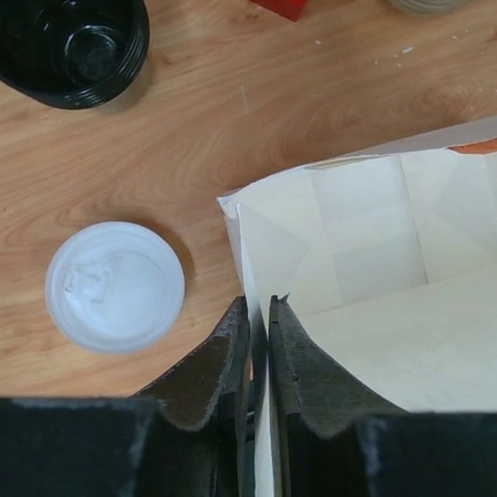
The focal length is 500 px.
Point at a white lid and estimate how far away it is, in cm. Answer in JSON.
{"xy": [115, 277], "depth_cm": 35.0}
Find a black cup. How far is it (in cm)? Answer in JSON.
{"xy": [54, 20], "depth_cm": 31.4}
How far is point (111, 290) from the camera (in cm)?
34.7
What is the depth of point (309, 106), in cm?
38.2
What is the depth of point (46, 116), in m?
0.372
